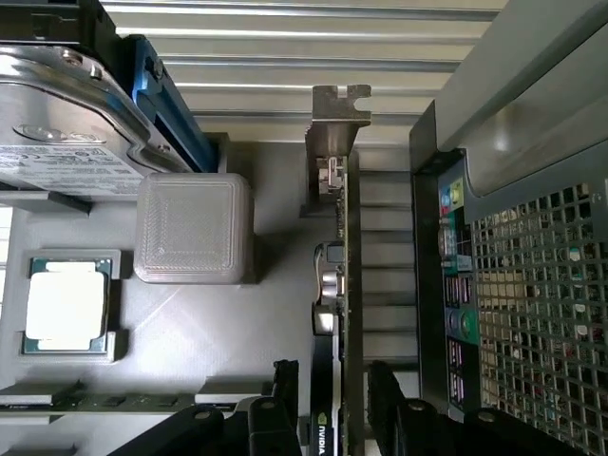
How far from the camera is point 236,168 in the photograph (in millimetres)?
240

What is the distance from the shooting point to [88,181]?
184 millimetres

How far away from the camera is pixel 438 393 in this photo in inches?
8.38

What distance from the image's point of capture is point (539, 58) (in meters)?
0.113

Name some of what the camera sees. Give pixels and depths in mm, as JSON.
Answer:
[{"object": "raised grey block", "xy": [193, 229], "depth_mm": 93}, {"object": "silver hard drive", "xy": [57, 142], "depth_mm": 136}, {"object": "gpu", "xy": [345, 275], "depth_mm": 153}, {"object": "square processor", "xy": [66, 305], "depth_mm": 211}]

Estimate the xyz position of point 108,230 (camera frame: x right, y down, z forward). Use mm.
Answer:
(-121, -1, 232)

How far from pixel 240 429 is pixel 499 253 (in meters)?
0.129

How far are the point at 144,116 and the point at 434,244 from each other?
17.2 cm

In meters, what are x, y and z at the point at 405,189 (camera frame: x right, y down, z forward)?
(0.067, -0.028, 0.245)

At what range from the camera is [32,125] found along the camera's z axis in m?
0.121

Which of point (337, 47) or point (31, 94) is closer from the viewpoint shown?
point (31, 94)

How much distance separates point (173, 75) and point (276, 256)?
145mm

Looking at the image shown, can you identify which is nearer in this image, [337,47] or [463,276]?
[463,276]

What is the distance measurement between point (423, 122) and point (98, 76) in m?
0.170

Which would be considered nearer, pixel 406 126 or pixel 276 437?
pixel 276 437

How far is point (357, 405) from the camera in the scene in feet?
0.728

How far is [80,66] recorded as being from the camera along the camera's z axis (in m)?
0.095

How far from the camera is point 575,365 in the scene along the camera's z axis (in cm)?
11.7
